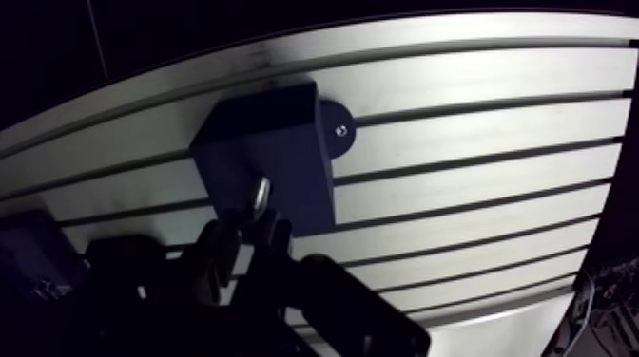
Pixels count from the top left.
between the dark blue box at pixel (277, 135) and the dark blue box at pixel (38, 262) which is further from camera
the dark blue box at pixel (38, 262)

